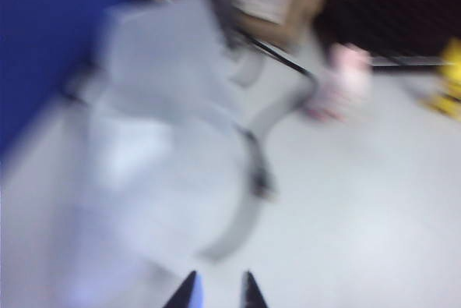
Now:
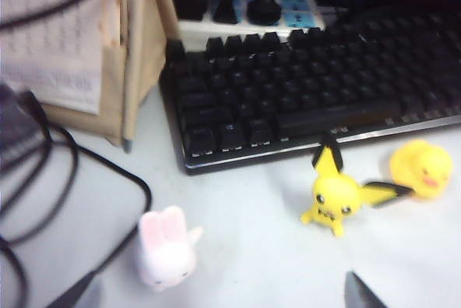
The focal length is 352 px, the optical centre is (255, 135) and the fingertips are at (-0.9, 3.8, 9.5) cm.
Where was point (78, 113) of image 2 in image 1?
[266, 23]
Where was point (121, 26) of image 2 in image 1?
out of view
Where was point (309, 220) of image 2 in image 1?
[434, 108]
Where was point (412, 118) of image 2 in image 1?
out of view
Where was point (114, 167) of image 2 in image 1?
[289, 64]
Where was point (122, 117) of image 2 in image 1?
[300, 28]
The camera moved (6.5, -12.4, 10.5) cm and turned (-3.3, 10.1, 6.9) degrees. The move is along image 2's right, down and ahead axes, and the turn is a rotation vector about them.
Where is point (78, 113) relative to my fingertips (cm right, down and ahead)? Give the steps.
Same point in image 1: (266, 23)
Lens distortion: small
Corrected for the turn = (266, 23) rotated by (3.3, -10.1, -6.9) degrees = (188, 2)
Parallax in y = 2 − 113 = -111 px
Pixels from centre = 2 − 135 = -133 px
Depth = (focal length × move down − pixels from centre × move ahead) / parallax = (352 × (-12.4) − (-133) × 10.5) / (-111) = (-4364.8 − (-1396.5)) / (-111) = -2968.3 / (-111) = 26.7 cm
Right of the camera = (x − centre x) × depth / focal length = (78 − 255) × 26.7 / 352 = -13.4 cm
Down from the camera = (y − centre y) × depth / focal length = (113 − 135) × 26.7 / 352 = -1.7 cm
Offset = (right, down, depth) − fingertips = (-13.4, -1.7, 26.7) − (-0.9, 3.8, 9.5) = (-12.5, -5.5, 17.2) cm
Between the fingers? no
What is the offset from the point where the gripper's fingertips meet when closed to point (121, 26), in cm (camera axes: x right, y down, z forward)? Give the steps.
Same point in image 1: out of view, so can't triangulate
Estimated depth ≈ 24.2 cm
Right of the camera = (x − centre x) × depth / focal length = (121 − 255) × 24.2 / 352 = -9.2 cm
Down from the camera = (y − centre y) × depth / focal length = (26 − 135) × 24.2 / 352 = -7.5 cm
Offset = (right, down, depth) − fingertips = (-9.2, -7.5, 24.2) − (-0.9, 3.8, 9.5) = (-8.3, -11.3, 14.7) cm
Between the fingers? no
